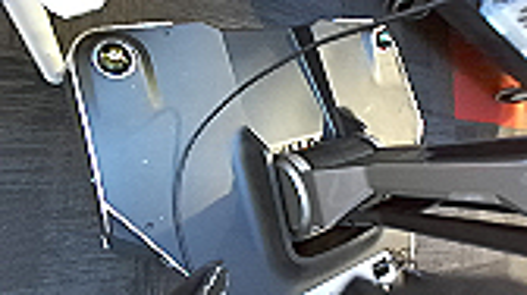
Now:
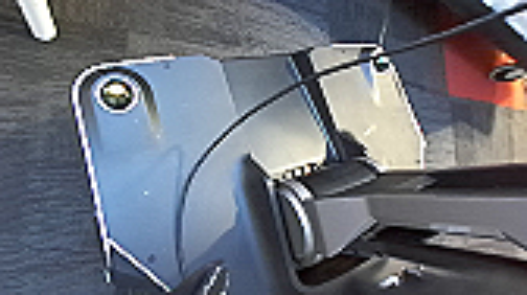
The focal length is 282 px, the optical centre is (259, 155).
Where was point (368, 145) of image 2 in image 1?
[368, 124]
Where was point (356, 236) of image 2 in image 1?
[352, 208]
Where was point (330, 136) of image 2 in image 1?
[330, 114]
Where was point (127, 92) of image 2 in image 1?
[124, 57]
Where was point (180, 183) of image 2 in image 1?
[177, 154]
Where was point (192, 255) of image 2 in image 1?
[190, 223]
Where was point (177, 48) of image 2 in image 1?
[175, 18]
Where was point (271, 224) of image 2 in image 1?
[268, 195]
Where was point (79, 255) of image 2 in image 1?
[76, 225]
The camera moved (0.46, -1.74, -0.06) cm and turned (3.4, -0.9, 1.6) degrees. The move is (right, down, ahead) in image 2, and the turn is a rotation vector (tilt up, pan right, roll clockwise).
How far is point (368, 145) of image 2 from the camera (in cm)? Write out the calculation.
In image 1: (368, 124)
Lens distortion: small
Corrected for the turn = (368, 124) rotated by (-3.4, 0.9, -1.6) degrees = (372, 138)
Disparity in y = 138 − 145 = -7 px, too small to triangulate
Estimated depth ≈ 57.5 cm
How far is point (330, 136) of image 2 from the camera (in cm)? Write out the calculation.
In image 1: (330, 114)
Lens distortion: small
Corrected for the turn = (330, 114) rotated by (-3.4, 0.9, -1.6) degrees = (333, 129)
Disparity in y = 129 − 136 = -7 px, too small to triangulate
Estimated depth ≈ 56.4 cm
